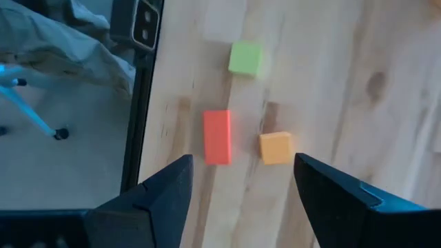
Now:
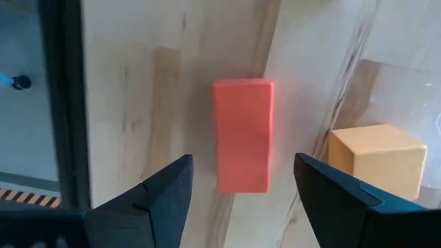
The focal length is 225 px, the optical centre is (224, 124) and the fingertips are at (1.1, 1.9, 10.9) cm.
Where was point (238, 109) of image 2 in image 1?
[214, 122]
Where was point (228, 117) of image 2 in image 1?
[210, 126]
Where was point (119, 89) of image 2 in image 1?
[162, 115]
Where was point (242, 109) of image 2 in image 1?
[216, 122]
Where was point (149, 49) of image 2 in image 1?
[177, 96]
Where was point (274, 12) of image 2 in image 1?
[230, 83]
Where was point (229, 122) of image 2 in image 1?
[210, 128]
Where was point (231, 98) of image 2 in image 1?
[211, 117]
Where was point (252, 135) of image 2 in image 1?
[221, 137]
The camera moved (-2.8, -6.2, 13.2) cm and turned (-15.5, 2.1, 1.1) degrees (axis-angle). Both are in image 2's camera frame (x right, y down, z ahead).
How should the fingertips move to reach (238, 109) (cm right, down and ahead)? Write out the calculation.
Match in image 1: (214, 122)
Lens distortion: small
With the camera's turn undone = (214, 122) rotated by (15.5, -2.1, -1.1) degrees = (204, 60)
Disparity in y = 60 - 109 = -49 px
Pixels from centre = 60 - 124 = -64 px
Depth = (focal length * move down - pixels from centre * move ahead) / disparity = (225 * (-6.2) - (-64) * 13.2) / (-49) = (-1395 - (-844.8)) / (-49) = -550.2 / (-49) = 11.2 cm
Right of the camera = (x - centre x) * depth / focal length = (238 - 224) * 11.2 / 225 = 0.7 cm
Down from the camera = (y - centre y) * depth / focal length = (109 - 124) * 11.2 / 225 = -0.7 cm
From the fingertips = (right, down, depth) - fingertips = (0.7, -0.7, 11.2) - (1.1, 1.9, 10.9) = (-0.4, -2.6, 0.3) cm
Between the fingers? no
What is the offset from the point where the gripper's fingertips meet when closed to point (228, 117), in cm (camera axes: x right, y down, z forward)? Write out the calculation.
Match in image 1: (210, 126)
Lens distortion: small
With the camera's turn undone = (210, 126) rotated by (15.5, -2.1, -1.1) degrees = (200, 64)
Disparity in y = 64 - 117 = -53 px
Pixels from centre = 64 - 124 = -60 px
Depth = (focal length * move down - pixels from centre * move ahead) / disparity = (225 * (-6.2) - (-60) * 13.2) / (-53) = (-1395 - (-792)) / (-53) = -603 / (-53) = 11.4 cm
Right of the camera = (x - centre x) * depth / focal length = (228 - 224) * 11.4 / 225 = 0.2 cm
Down from the camera = (y - centre y) * depth / focal length = (117 - 124) * 11.4 / 225 = -0.4 cm
From the fingertips = (right, down, depth) - fingertips = (0.2, -0.4, 11.4) - (1.1, 1.9, 10.9) = (-0.9, -2.3, 0.5) cm
Between the fingers? no
